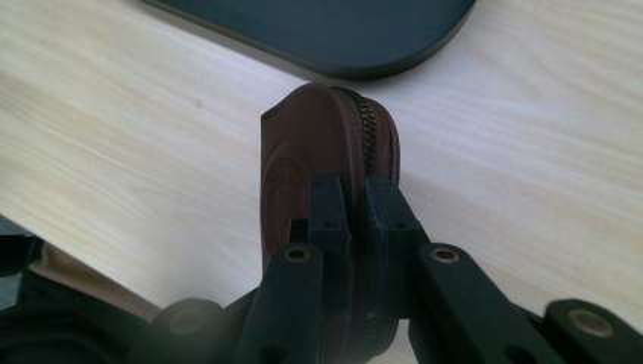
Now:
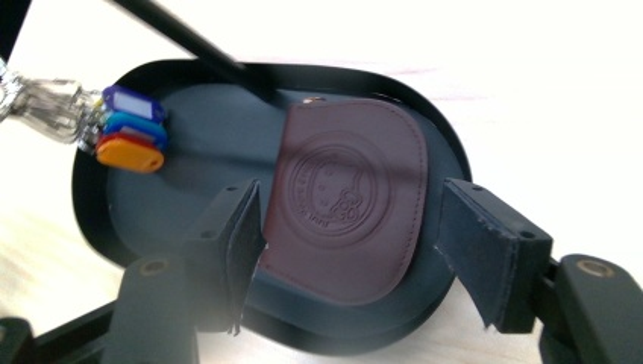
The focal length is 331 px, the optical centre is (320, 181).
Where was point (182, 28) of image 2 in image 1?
out of view
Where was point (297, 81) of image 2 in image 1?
out of view
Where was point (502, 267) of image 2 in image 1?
on the gripper
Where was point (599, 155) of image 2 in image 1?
out of view
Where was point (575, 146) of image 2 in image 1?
out of view
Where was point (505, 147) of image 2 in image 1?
out of view
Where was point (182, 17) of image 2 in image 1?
out of view
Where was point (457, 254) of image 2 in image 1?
on the gripper
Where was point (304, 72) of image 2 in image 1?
out of view
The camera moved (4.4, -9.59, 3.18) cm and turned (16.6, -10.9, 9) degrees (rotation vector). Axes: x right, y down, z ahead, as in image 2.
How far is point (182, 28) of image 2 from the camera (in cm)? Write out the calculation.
Same point in image 1: out of view, so can't triangulate
Depth: about 17.2 cm
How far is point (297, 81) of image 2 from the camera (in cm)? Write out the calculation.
Same point in image 1: out of view, so can't triangulate
Depth: about 21.4 cm
